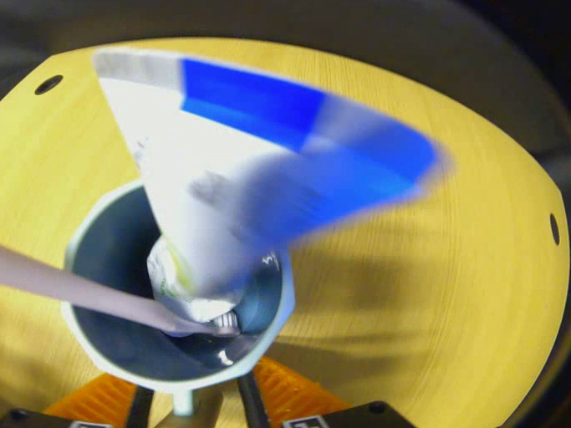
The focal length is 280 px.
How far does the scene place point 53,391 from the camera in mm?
113

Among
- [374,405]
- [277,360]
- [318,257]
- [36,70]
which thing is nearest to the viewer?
[374,405]

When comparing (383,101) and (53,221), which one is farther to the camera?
(383,101)

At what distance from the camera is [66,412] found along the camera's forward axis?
0.047 meters

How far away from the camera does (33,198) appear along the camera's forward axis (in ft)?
0.585

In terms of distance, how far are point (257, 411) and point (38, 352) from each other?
21.0 centimetres

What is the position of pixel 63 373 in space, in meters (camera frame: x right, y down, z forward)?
(-0.170, 0.151, 0.124)

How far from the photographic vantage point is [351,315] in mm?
190

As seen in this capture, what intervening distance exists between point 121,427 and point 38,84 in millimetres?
511

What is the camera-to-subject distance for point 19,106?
0.226m

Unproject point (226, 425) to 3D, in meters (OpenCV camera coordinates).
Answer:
(-0.026, 0.177, 0.138)

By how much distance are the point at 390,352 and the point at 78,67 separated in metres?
0.560

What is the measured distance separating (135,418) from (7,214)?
0.274 m

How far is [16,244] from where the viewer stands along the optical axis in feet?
0.515

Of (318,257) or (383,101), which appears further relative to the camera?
(383,101)

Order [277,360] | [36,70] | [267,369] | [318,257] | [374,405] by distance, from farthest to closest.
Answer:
[36,70] > [318,257] > [277,360] > [267,369] > [374,405]

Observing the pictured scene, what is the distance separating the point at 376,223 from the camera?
221 millimetres

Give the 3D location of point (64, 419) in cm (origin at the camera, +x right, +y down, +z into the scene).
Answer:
(-6.7, 8.1, 4.0)

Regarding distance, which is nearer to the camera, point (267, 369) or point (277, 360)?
point (267, 369)

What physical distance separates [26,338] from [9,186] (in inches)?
7.75

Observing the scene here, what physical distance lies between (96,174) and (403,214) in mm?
282

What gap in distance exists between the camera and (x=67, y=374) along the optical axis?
0.125m

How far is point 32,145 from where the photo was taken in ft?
0.662
